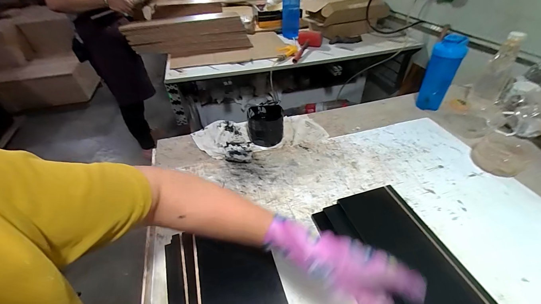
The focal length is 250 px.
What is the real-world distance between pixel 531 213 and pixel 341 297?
1.537 ft

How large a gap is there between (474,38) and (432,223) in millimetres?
1004

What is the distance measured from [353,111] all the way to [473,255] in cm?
51.6

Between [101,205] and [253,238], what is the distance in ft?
0.558

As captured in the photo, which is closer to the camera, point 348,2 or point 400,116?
point 400,116

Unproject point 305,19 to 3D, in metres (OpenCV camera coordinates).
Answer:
(0.218, -0.827, 1.564)

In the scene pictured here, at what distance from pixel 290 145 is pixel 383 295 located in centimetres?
49.2

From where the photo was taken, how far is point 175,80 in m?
1.260

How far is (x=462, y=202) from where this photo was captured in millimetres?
557

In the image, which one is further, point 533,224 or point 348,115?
point 348,115

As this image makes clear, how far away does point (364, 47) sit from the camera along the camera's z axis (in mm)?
1385

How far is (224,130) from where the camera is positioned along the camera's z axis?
2.535 feet

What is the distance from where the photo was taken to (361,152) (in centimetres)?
69.7

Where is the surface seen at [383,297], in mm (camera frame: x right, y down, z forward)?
(127, 164, 282)

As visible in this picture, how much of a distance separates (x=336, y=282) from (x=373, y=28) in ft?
5.680

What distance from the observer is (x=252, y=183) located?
0.615 metres

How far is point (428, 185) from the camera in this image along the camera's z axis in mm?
598

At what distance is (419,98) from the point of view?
0.848 meters

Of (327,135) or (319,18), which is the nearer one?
(327,135)

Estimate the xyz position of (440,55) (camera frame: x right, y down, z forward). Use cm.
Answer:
(50.3, -28.7, 74.3)

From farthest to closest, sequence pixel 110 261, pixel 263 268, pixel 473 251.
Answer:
pixel 110 261, pixel 473 251, pixel 263 268

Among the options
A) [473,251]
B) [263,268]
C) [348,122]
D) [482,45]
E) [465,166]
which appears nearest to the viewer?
[263,268]

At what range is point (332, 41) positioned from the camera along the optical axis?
4.820 feet
